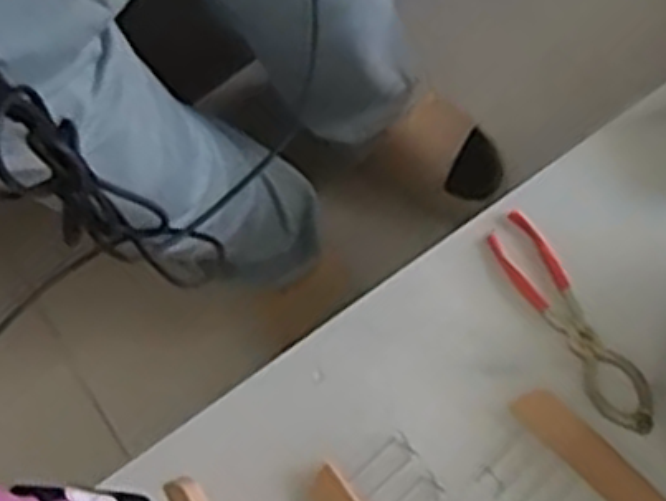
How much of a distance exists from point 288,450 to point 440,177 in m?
0.468

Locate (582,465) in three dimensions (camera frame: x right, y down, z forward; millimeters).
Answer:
(170, 145, 696)

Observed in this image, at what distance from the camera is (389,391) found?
0.737 m

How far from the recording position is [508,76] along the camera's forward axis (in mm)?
1270

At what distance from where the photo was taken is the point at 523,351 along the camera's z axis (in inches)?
28.51

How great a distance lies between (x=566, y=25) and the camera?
1.251m

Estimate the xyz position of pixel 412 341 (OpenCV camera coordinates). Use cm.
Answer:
(5.8, 6.4, 74.3)

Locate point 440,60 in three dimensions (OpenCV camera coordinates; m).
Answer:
(0.135, -0.238, 1.282)

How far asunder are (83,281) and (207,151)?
45.2 cm

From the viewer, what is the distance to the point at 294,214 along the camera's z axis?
1061 mm

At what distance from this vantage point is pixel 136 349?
121.1cm

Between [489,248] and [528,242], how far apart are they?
0.028 metres

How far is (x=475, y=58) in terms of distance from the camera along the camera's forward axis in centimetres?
127.8

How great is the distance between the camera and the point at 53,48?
1.922ft

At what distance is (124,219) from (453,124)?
599 millimetres

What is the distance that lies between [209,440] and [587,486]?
0.852 ft

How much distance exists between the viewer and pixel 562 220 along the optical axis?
73.9 centimetres

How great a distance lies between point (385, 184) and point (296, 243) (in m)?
0.119
